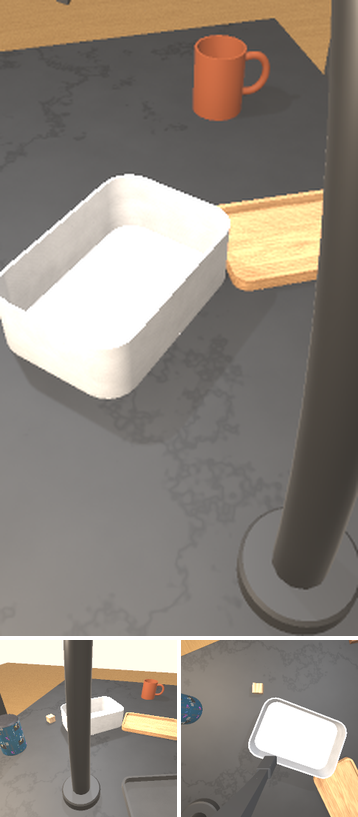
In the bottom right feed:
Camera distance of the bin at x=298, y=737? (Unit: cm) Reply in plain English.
Depth: 46.0 centimetres.
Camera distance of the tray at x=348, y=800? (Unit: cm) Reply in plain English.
Depth: 45.5 centimetres.
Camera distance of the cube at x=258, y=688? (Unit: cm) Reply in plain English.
Depth: 44.1 centimetres.
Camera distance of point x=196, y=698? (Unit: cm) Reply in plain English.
Depth: 48.3 centimetres.
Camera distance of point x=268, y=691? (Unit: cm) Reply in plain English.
Depth: 46.4 centimetres.
